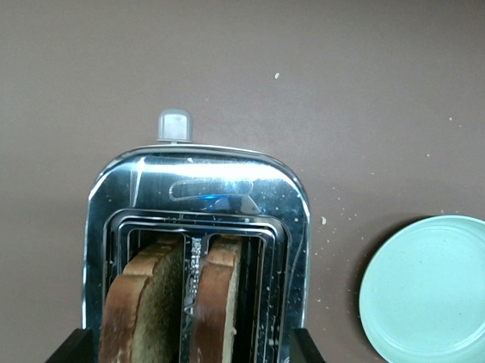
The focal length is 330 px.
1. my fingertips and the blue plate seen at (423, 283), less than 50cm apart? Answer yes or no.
Yes.
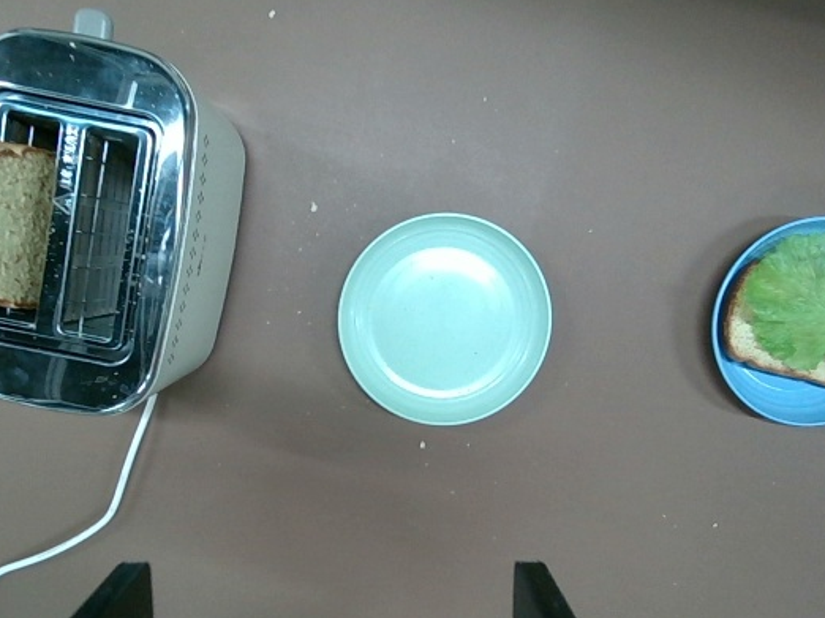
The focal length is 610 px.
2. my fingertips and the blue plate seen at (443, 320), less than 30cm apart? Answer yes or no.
No.
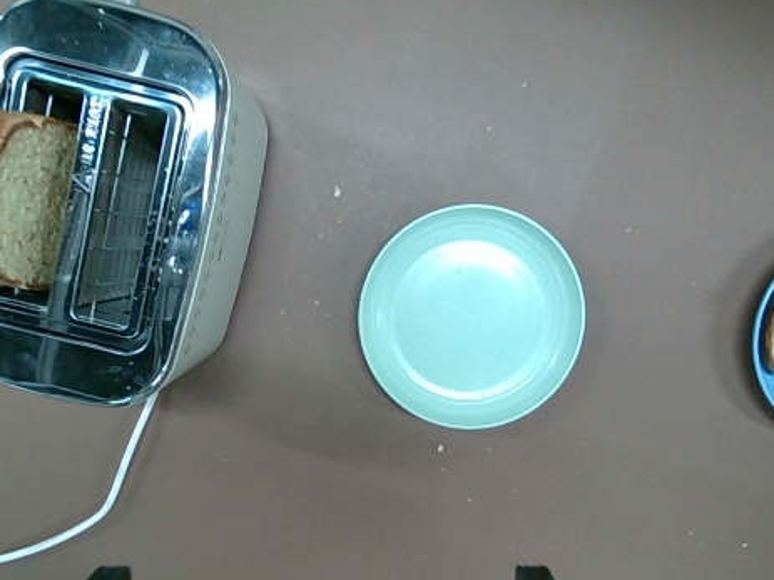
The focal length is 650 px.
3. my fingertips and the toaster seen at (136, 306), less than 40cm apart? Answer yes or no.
Yes.
